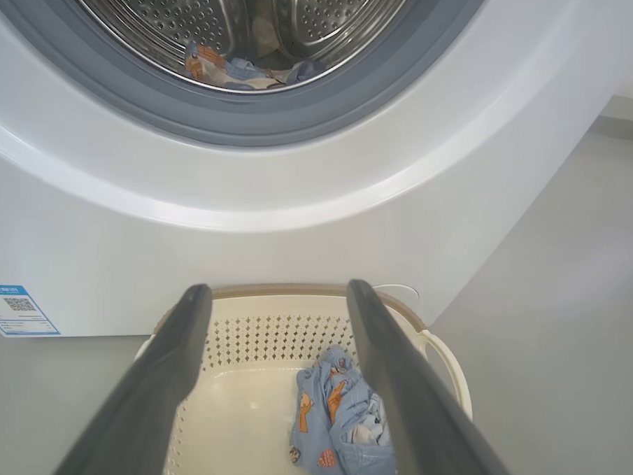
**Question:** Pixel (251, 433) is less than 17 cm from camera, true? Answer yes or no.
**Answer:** No

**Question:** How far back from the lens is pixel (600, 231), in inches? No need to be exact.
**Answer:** 34

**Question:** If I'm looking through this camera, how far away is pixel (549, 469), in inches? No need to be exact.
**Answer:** 17

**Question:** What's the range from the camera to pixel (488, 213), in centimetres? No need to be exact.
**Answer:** 36

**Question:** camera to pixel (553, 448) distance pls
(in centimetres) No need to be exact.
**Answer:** 46

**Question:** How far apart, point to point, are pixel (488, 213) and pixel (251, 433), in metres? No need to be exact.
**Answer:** 0.36

